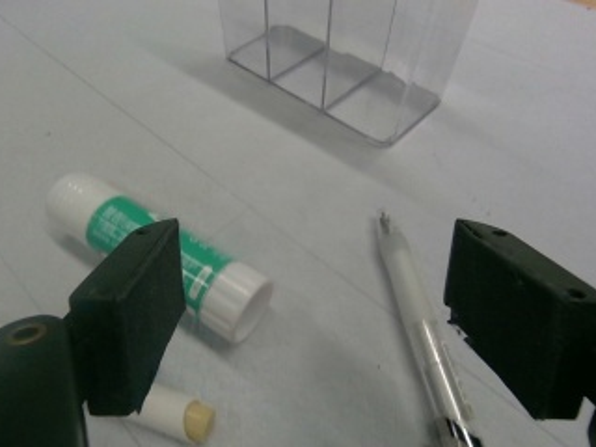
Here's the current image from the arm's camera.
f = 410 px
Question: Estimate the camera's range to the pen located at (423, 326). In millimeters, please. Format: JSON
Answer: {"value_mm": 145}

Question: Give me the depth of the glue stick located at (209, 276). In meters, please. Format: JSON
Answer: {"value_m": 0.135}

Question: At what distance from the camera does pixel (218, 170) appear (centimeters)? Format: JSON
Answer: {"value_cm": 20.0}

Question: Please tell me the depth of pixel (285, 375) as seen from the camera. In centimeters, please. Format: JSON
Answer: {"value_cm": 14.2}

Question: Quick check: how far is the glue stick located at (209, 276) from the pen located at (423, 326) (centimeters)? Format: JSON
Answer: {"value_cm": 7.7}

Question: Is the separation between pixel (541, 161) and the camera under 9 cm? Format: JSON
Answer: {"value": false}

